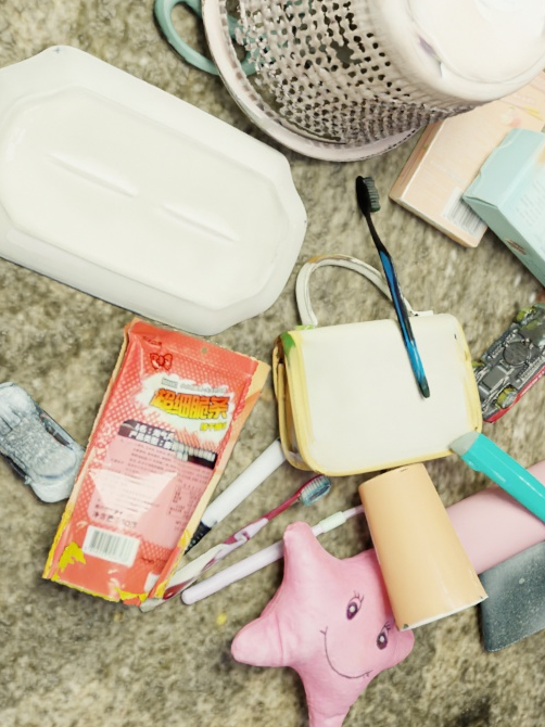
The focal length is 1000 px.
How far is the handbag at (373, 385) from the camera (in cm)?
82.2
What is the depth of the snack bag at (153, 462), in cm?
76.1
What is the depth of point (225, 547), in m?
0.801
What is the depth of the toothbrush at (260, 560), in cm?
84.5
